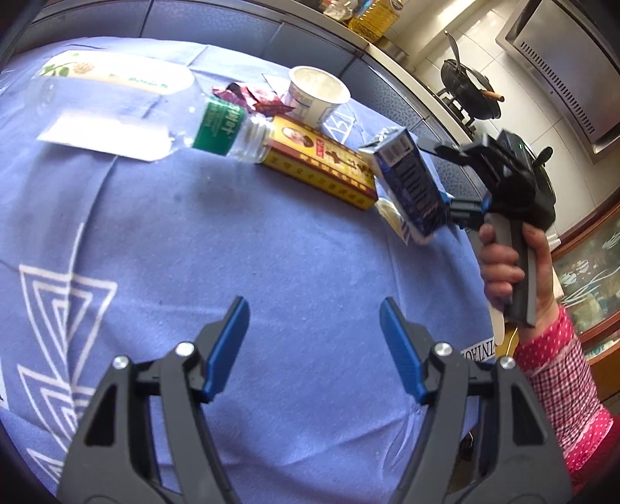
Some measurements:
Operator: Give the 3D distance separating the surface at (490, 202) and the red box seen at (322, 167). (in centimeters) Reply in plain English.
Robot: Measured in 3D, the distance from the surface at (490, 202) to the red box seen at (322, 167) is 19.5 cm.
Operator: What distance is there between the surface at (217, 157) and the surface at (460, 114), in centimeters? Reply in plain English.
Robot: Measured point to point, the surface at (217, 157) and the surface at (460, 114) are 100.4 cm apart.
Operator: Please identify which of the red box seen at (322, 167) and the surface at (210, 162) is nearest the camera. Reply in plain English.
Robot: Of the two, the red box seen at (322, 167) and the surface at (210, 162), the one nearest the camera is the surface at (210, 162).
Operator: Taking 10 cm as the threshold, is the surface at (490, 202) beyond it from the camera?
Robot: yes
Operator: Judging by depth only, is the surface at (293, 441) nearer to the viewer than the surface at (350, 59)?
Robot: yes
